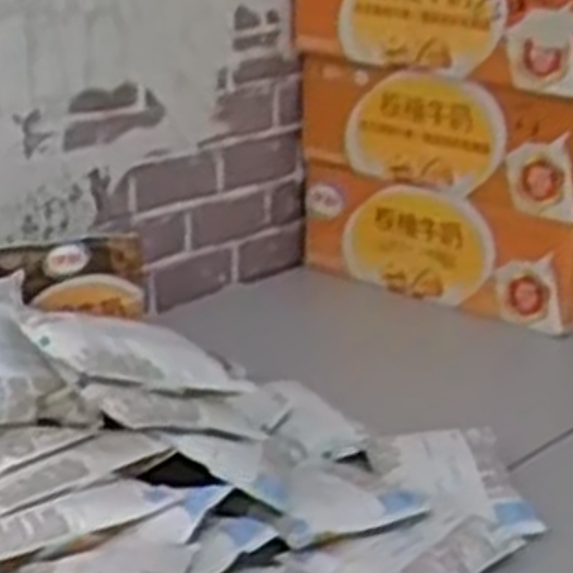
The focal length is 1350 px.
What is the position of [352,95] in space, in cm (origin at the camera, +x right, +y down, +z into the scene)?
(6.1, -17.7, 127.1)

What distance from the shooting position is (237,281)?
1325mm

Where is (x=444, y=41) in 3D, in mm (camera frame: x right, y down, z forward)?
(136, -211, 1189)

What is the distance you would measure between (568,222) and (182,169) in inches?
13.58

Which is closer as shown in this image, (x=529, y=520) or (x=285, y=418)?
(x=529, y=520)

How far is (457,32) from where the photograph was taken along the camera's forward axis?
46.42 inches

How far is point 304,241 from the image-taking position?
1.358 metres

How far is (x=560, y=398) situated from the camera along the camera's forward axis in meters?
1.247

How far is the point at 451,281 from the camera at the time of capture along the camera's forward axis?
1259 millimetres

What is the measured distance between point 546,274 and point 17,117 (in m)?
0.471

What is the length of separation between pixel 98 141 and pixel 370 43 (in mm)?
270

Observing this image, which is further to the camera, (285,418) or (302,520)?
(285,418)

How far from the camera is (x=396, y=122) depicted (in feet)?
4.093

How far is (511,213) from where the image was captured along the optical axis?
119.7cm

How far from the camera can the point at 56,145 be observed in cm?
111.0

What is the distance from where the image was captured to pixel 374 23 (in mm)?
1234

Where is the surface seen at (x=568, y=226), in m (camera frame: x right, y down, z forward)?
(0.240, -0.051, 1.164)

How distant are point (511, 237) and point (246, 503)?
47.8 cm

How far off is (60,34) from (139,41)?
0.095 m

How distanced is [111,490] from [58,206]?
42.5 cm
